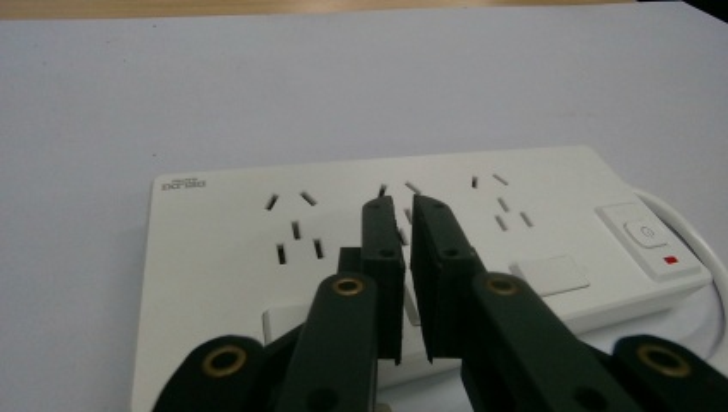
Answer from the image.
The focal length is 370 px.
How far is the white power strip at pixel (x=342, y=217) from where the picture was taken?
A: 0.09 m
B: 0.14 m
C: 0.06 m
Answer: B
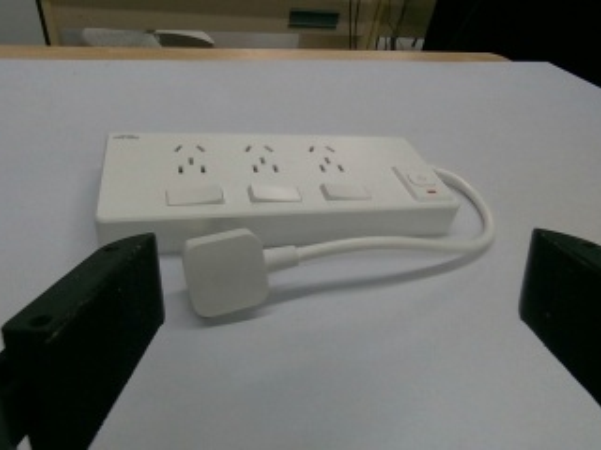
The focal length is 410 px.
How far is the plug at pixel (x=224, y=272) from where the picture was taken?
A: 0.10 m
B: 0.06 m
C: 0.18 m
Answer: C
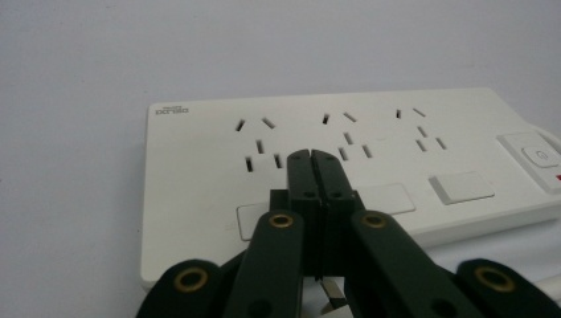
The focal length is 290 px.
How far is the spot at pixel (x=226, y=147) from where the picture was taken?
A: 0.06 m
B: 0.55 m
C: 0.13 m
D: 0.27 m
Answer: C
